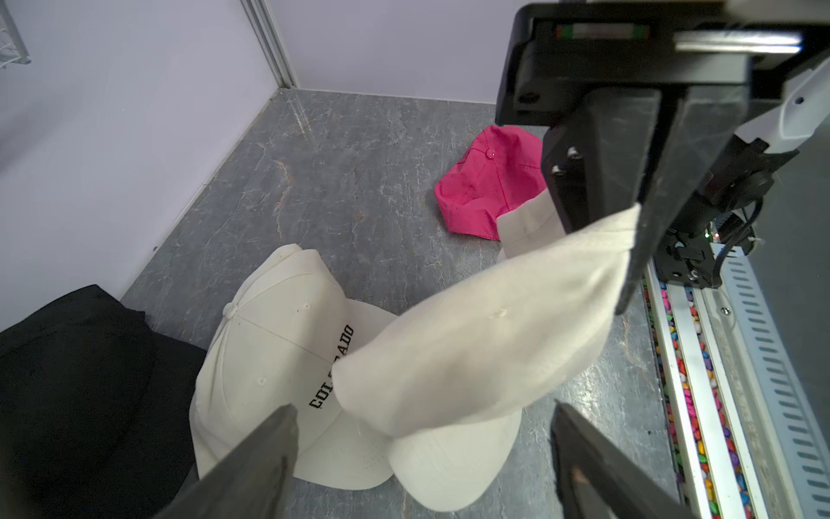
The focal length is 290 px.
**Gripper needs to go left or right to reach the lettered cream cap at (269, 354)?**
Left.

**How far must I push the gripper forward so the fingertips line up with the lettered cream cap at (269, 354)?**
5.0 inches.

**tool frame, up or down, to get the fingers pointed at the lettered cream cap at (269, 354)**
Down.

